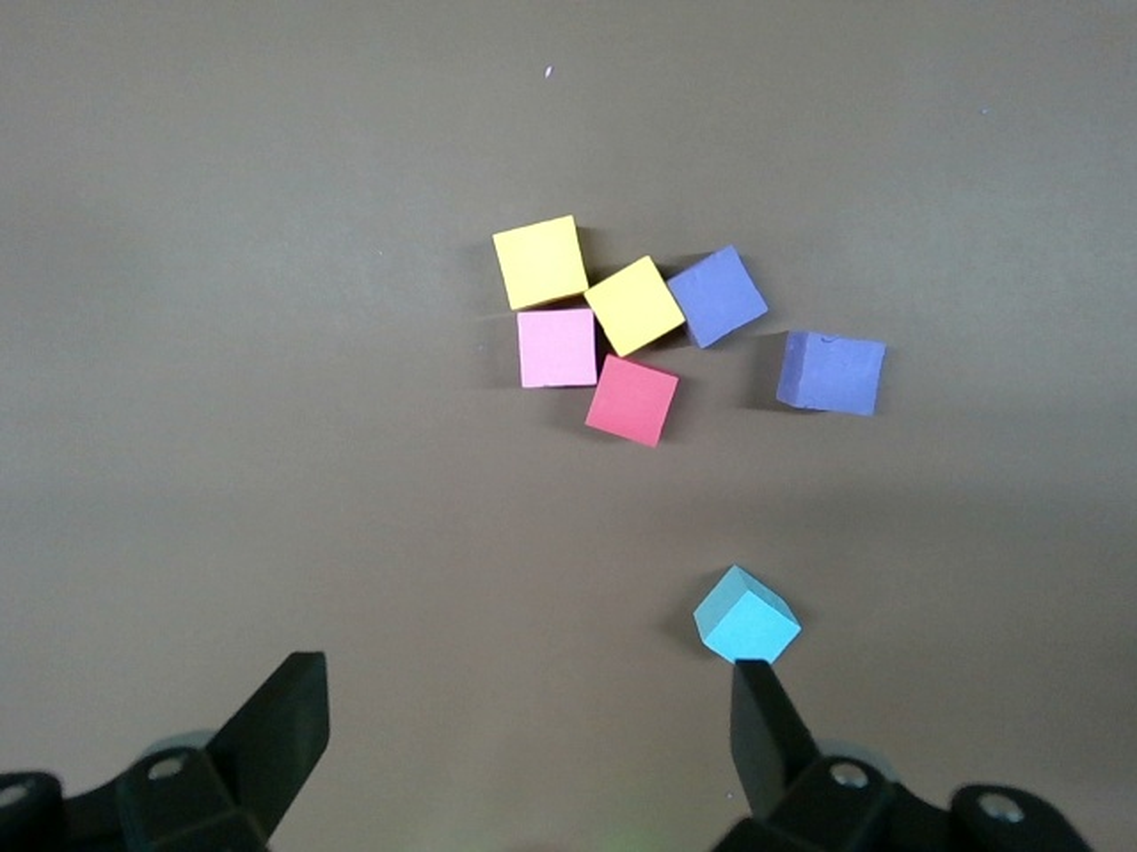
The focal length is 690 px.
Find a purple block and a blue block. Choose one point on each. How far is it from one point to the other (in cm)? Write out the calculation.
Purple block: pixel (830, 373), depth ≈ 54.4 cm
Blue block: pixel (743, 622), depth ≈ 58.0 cm
Difference in the image plane ≈ 21.5 cm
Depth difference = 58.0 − 54.4 = 3.6 cm
Distance = √(difference in the image plane² + depth difference²) = √(21.5² + 3.6²) = 21.8 cm
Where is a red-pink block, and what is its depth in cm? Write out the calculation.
Location: (633, 398)
Edge pixels: (595, 389), (666, 412)
Span in pixels = √((666 − 595)² + (412 − 389)²) = 75 px
Actual span ≈ 6.0 cm
Distance from the camera = focal length × actual span ÷ span in pixels = 690 × 6.0 ÷ 75 = 55.2 cm
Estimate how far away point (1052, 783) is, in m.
0.659
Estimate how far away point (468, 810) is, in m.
0.684
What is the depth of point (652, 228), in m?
0.588
